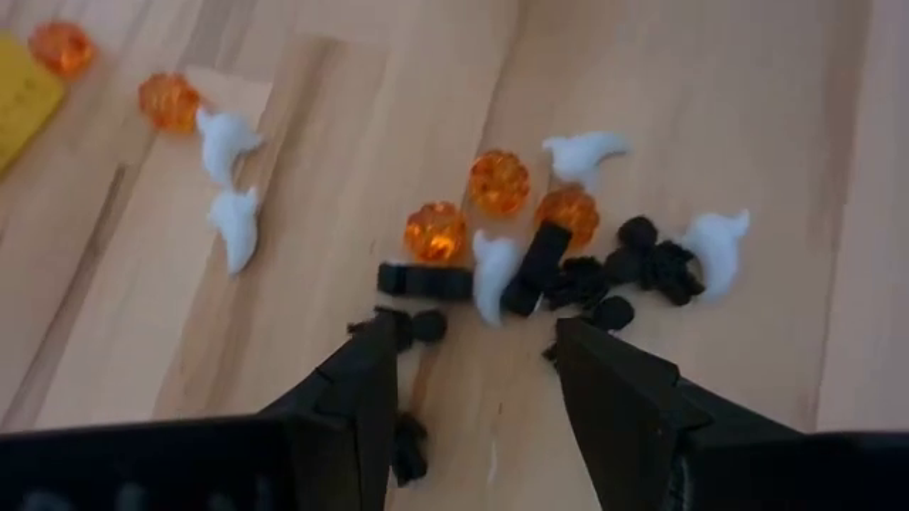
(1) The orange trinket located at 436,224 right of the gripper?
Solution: No.
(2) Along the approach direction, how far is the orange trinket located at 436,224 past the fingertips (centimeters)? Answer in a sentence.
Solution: The approach depth from the fingertips to the orange trinket located at 436,224 is about 6.4 centimeters.
